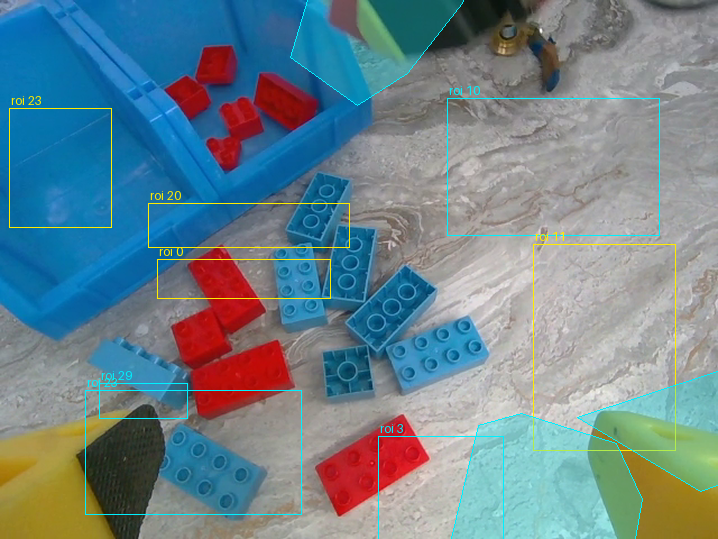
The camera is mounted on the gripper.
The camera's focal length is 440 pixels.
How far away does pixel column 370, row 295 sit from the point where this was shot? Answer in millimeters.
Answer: The depth is 341 millimetres.
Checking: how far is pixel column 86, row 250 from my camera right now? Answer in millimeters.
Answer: Somewhere near 374 millimetres.
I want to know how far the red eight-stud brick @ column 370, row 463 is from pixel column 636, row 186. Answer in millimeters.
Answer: Close to 317 millimetres.
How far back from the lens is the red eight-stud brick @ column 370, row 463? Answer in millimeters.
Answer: The camera is 266 millimetres from the red eight-stud brick @ column 370, row 463.
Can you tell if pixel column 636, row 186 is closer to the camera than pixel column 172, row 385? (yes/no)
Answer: no
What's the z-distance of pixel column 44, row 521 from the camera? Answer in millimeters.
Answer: Maybe 63 millimetres.
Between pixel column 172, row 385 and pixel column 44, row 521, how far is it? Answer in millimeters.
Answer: Straight line: 242 millimetres.
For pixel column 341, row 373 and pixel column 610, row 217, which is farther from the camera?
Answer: Pixel column 610, row 217 is the farther one.
